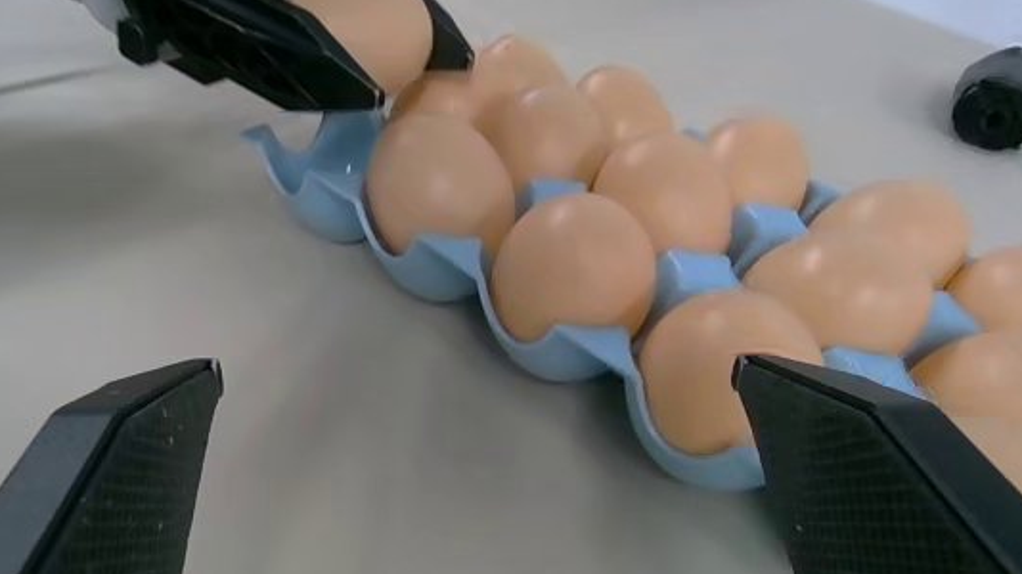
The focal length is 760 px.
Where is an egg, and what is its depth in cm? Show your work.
Location: (575, 263)
Opposite edges: (493, 272), (654, 260)
Span in the image = √((654 - 493)² + (272 - 260)²) = 161 px
Real span ≈ 4.0 cm
Depth = focal length × real span / span in the image = 760 × 4.0 / 161 = 18.9 cm
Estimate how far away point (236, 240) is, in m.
0.252
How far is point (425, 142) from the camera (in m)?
0.213
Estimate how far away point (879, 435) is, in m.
0.073
